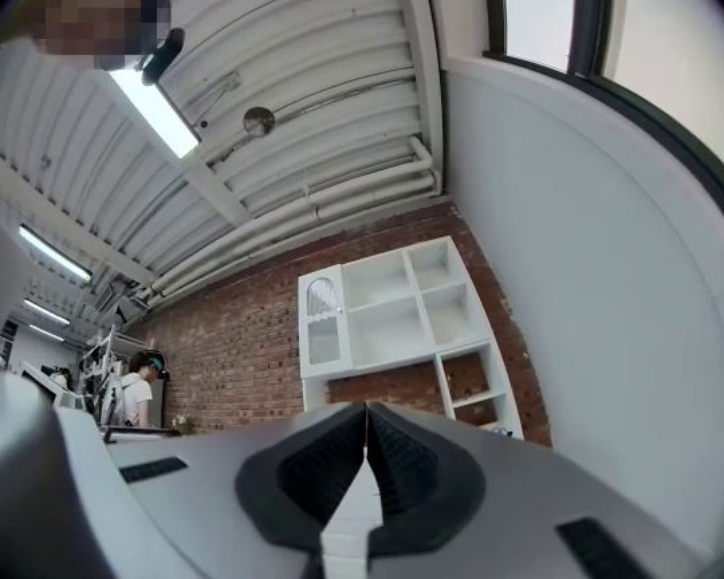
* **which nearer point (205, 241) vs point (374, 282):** point (374, 282)
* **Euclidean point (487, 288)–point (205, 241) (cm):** 281
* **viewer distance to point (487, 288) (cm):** 123
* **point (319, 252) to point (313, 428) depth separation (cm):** 171
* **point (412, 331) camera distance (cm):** 118
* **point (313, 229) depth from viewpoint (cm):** 173
